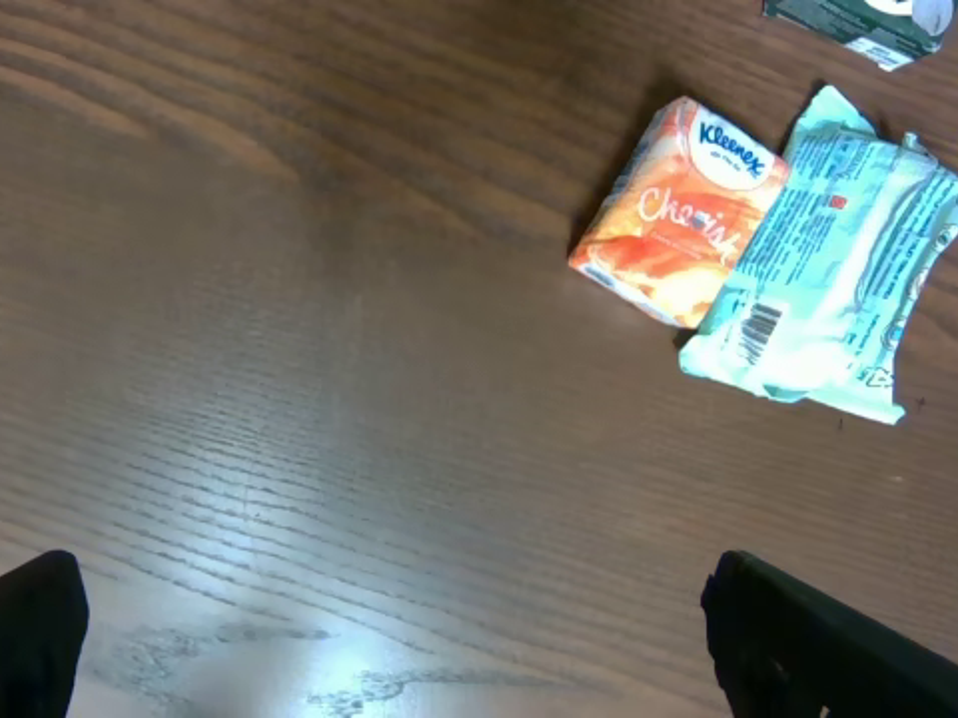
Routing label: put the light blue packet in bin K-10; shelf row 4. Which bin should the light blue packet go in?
The light blue packet should go in bin K-10.
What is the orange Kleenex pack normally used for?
It holds tissues for wiping the nose, face or hands.
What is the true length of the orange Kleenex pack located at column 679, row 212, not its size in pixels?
Estimated 7.4 centimeters.
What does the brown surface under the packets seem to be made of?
Wood
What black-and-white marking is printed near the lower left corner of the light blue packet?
A barcode
